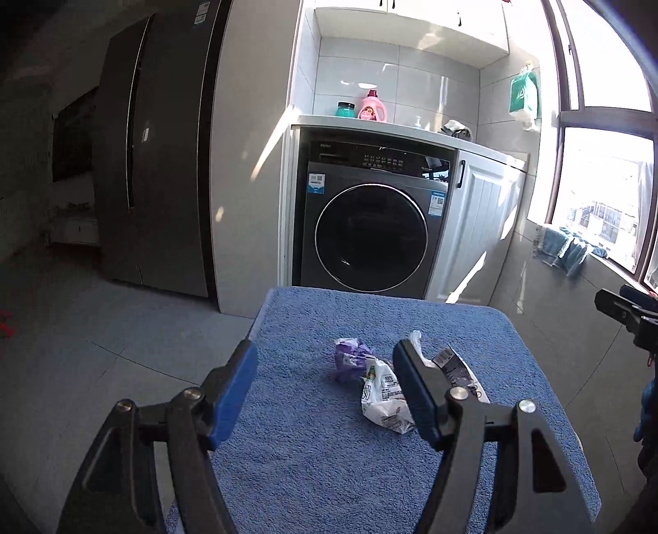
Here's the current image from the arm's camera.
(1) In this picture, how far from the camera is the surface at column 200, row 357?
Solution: Estimated at 951 millimetres.
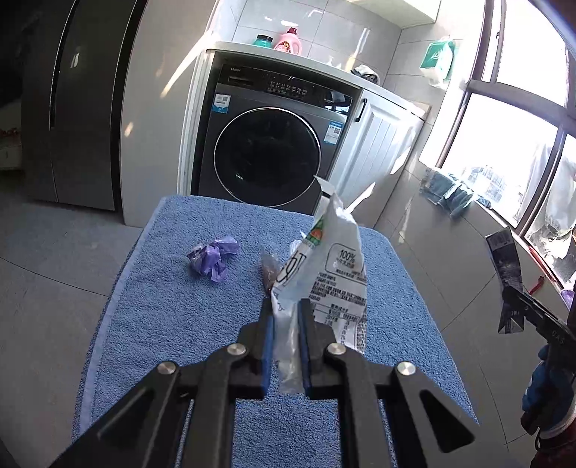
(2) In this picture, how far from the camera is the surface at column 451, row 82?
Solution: Estimated at 742 millimetres.
